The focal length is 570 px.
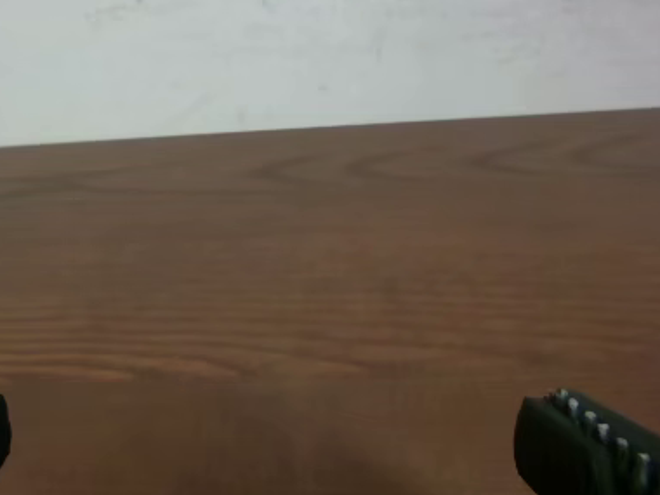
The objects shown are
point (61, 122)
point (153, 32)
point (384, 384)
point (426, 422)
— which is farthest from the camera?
point (61, 122)

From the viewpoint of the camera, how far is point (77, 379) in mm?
320

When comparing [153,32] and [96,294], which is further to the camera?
[153,32]

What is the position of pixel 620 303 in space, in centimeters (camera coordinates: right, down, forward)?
(17.9, 3.4, 37.3)

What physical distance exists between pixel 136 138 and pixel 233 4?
181mm

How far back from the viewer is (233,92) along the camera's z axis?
0.582 meters

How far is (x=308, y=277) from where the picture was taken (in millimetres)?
397

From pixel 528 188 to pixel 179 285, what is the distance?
0.300 metres

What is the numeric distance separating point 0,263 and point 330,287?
0.849ft

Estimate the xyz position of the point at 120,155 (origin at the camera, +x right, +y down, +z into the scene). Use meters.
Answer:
(-0.220, -0.096, 0.568)

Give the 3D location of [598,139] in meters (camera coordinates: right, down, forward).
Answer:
(0.254, -0.104, 0.565)

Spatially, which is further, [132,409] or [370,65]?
[370,65]

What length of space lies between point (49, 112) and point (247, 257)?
0.330m

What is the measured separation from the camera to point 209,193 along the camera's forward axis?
49.7 cm

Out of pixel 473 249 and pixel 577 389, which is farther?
pixel 473 249

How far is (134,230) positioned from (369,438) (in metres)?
0.265

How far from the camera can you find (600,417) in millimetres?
85

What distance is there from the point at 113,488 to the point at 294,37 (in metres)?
0.442

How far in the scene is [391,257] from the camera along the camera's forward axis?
0.413 meters

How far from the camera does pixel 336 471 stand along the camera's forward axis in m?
0.274

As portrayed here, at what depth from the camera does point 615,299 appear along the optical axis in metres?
0.374

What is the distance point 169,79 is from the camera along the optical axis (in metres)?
0.569

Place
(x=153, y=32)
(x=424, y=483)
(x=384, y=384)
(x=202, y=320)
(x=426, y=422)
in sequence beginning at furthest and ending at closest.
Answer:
(x=153, y=32) > (x=202, y=320) > (x=384, y=384) > (x=426, y=422) > (x=424, y=483)
